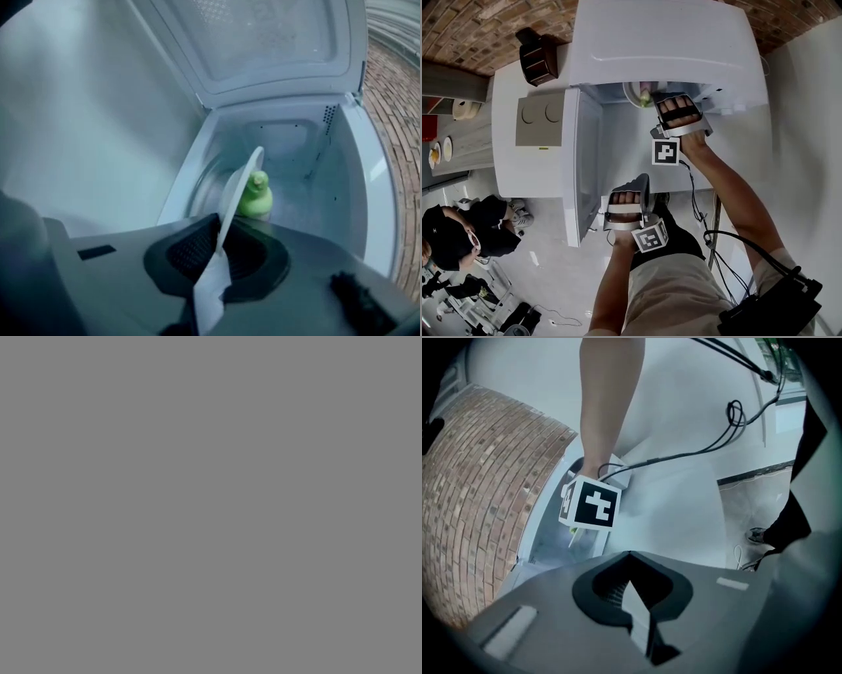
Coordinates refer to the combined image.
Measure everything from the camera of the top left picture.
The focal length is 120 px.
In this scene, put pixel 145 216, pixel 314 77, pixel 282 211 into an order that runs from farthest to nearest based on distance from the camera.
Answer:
pixel 282 211
pixel 145 216
pixel 314 77

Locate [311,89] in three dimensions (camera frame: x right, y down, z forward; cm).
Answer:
(11.7, -9.0, 8.8)

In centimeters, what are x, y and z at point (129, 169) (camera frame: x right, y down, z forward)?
(-9.4, 0.3, 12.5)

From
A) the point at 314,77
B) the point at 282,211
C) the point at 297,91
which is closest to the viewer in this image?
the point at 314,77

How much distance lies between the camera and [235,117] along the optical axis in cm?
17.2

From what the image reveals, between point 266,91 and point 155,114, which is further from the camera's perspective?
point 155,114

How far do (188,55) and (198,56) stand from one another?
0.015 metres

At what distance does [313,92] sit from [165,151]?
20.7cm

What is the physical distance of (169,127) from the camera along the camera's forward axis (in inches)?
6.33

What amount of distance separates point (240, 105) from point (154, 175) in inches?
6.16

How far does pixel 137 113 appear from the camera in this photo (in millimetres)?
122

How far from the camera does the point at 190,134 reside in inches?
7.49

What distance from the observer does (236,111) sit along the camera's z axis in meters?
0.162

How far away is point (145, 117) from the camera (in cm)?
13.0

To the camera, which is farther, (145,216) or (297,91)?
(145,216)

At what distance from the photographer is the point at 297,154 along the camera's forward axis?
0.716 ft

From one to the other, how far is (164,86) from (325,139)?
0.262 meters

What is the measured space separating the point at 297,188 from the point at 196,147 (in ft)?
0.963

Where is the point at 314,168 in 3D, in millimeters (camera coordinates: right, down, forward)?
(232, 6, 205)

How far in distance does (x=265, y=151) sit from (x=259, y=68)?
18.8cm

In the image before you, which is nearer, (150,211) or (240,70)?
(240,70)

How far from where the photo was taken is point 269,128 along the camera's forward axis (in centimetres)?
19.1

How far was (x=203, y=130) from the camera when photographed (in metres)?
0.174
